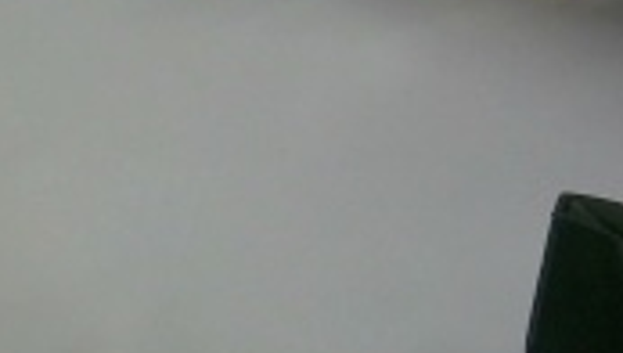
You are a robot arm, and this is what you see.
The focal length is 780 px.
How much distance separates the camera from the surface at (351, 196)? approx. 23.5 centimeters
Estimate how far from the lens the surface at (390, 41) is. approx. 29.5 centimeters
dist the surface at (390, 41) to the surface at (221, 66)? approx. 6.3 centimeters
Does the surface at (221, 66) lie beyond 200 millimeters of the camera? yes
